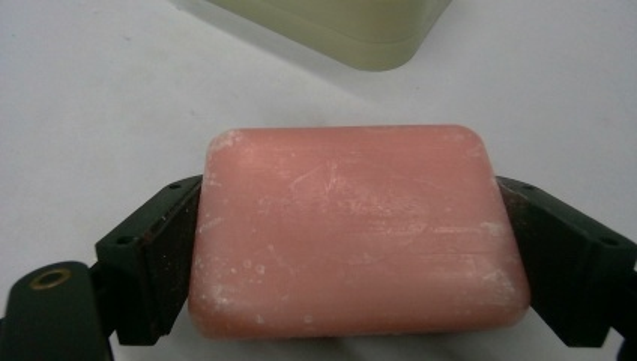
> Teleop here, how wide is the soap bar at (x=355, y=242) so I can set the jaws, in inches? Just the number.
1.9
